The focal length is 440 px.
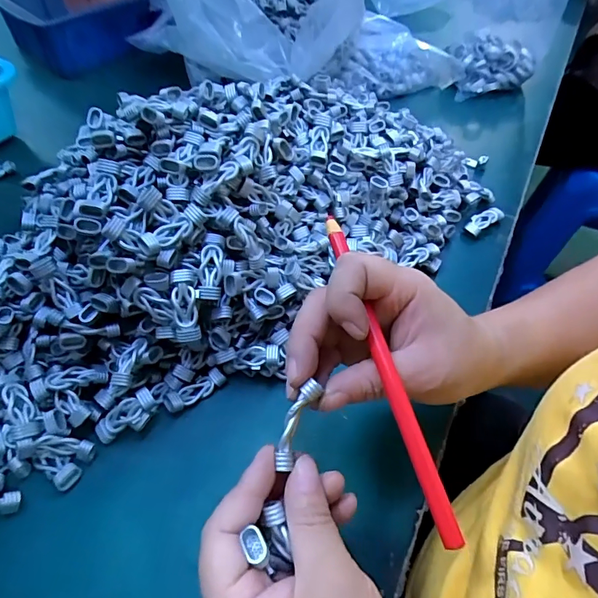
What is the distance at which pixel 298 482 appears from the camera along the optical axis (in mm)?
202

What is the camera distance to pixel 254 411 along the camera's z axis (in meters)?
0.30

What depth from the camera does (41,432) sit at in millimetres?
276

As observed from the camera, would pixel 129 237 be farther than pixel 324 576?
Yes

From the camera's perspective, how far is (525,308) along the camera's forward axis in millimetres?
273

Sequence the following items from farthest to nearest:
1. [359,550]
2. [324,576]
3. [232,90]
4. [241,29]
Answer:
[241,29]
[232,90]
[359,550]
[324,576]

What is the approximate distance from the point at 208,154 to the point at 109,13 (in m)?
0.48

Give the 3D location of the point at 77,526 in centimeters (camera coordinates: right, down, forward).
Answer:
(-13.2, 13.5, 26.3)

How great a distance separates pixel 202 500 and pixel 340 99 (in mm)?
359

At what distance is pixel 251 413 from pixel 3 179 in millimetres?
388

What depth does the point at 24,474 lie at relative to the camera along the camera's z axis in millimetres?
278

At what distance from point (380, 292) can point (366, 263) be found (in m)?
0.02

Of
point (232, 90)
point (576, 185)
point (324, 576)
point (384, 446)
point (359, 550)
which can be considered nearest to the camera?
point (324, 576)

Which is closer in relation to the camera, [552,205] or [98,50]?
[98,50]

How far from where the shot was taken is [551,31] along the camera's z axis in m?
0.67

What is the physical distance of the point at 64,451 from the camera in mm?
285

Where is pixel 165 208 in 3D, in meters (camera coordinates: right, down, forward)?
(-0.087, -0.059, 0.290)

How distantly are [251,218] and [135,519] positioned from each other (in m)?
0.21

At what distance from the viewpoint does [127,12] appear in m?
0.62

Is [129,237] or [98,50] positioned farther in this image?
[98,50]

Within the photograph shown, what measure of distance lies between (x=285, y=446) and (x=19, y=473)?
0.612 feet

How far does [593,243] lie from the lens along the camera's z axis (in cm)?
124.7

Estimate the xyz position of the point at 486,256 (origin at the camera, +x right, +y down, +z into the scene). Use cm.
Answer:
(18.3, -4.1, 43.0)
